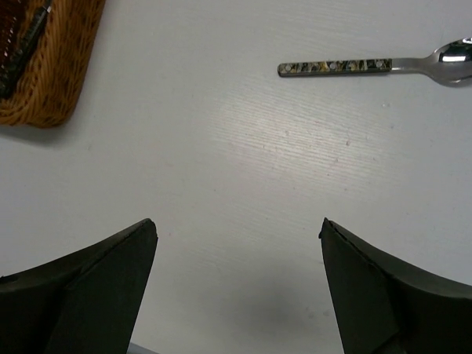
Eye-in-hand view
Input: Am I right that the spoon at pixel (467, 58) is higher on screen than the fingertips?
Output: Yes.
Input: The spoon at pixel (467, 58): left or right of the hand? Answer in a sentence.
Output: Relative to the end effector, the spoon at pixel (467, 58) falls on the right.
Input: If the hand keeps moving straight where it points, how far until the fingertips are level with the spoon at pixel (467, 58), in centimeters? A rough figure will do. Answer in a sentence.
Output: The forward distance from the fingertips along the gripper's pointing direction to the spoon at pixel (467, 58) is 20 centimeters.
